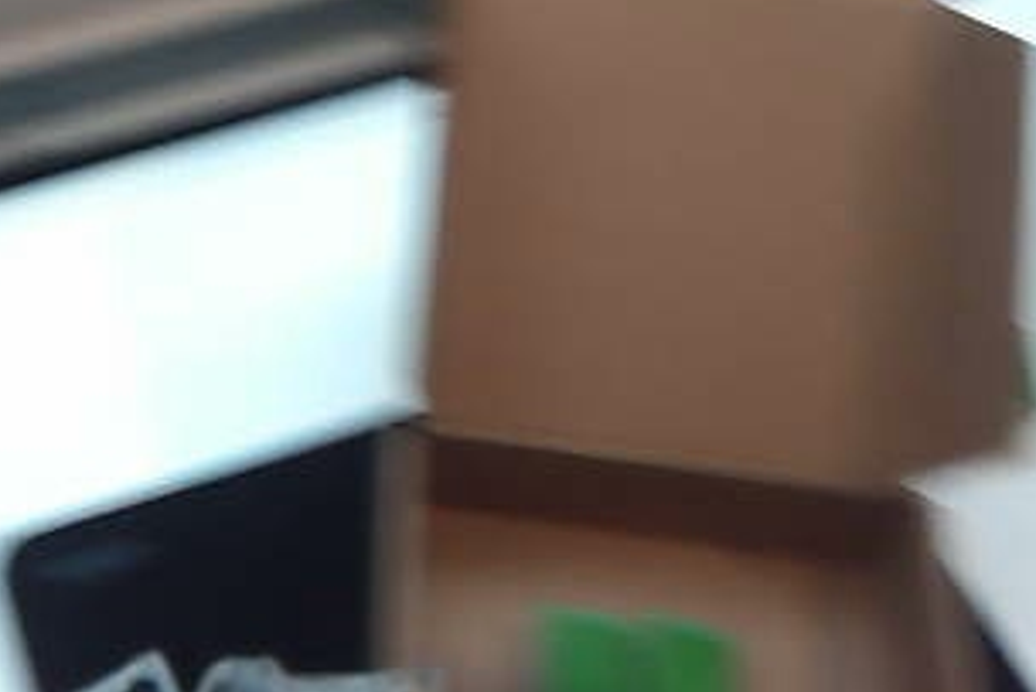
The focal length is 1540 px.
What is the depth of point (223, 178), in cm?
72.2
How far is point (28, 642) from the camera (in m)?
0.581
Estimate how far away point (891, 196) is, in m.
0.594
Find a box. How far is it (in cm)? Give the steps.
Location: (720, 301)
Opposite edges: (426, 378), (1012, 380)
Apparent span = sqrt((1012 - 426)**2 + (380 - 378)**2) = 586 px
True span ~ 20.8 cm
Distance from the camera = focal length * true span / apparent span = 1540 * 20.8 / 586 = 54.7 cm
